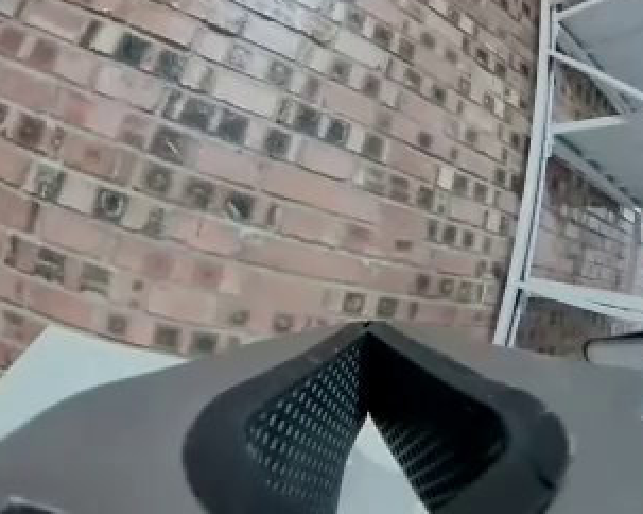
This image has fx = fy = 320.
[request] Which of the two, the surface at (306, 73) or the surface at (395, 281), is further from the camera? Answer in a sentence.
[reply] In this photo, of the surface at (306, 73) and the surface at (395, 281), the more distant one is the surface at (395, 281).
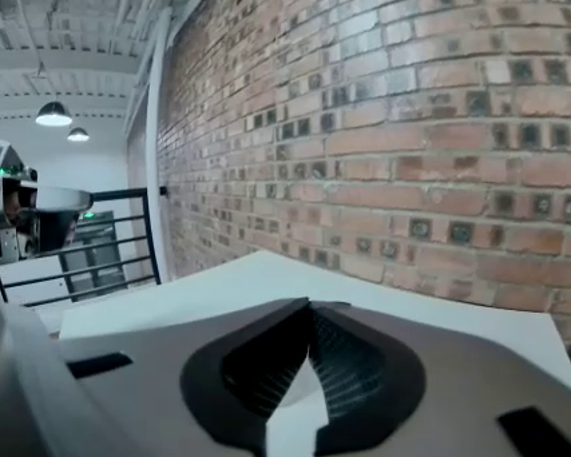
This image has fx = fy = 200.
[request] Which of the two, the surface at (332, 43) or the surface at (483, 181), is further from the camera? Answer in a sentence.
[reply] In this photo, of the surface at (332, 43) and the surface at (483, 181), the more distant one is the surface at (332, 43).
